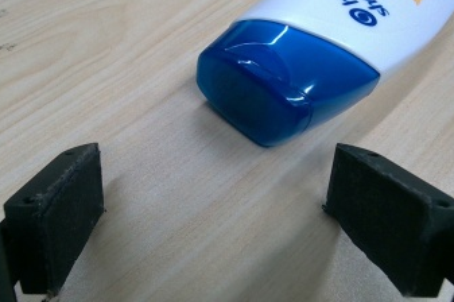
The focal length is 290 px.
(1) How far should the jaws open to grab the blue cap?
A. 0.9 cm
B. 4.5 cm
C. 2.1 cm
D. 9.9 cm
Solution: B
